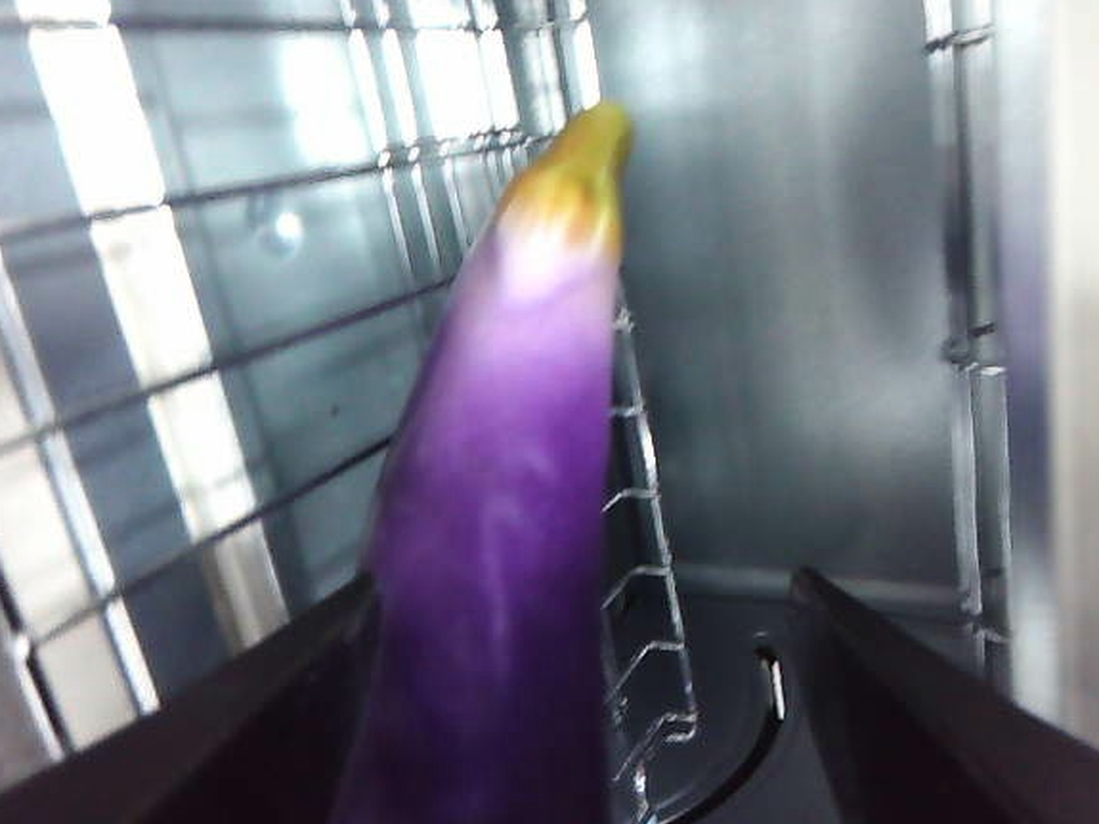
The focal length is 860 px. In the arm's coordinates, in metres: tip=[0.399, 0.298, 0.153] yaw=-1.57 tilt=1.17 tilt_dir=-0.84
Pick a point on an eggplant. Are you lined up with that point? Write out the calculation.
Eggplant: pixel (494, 473)
Going straight down, the gripper lands at: (569, 600)
Offset right in the picture ≈ -0.009 m
Offset up in the picture ≈ 0.017 m
Picture right, in the arm's axes = (cos(yaw), sin(yaw)) = (cos(-1.57), sin(-1.57)) = (0.001, -1.000)
Picture up, in the arm's axes = (-sin(yaw), cos(yaw)) = (1.000, 0.001)
Move = offset right × picture right + offset up × picture up = -0.009 × (0.001, -1.000) + 0.017 × (1.000, 0.001) = (0.017, 0.009) m
New position = tip + move = (0.399, 0.298) + (0.017, 0.009) = (0.416, 0.307) m
Distance to move = √(0.017² + 0.009²) = 0.019 m
Lined up (within 0.02 m)? 0.019 < 0.02, so yes
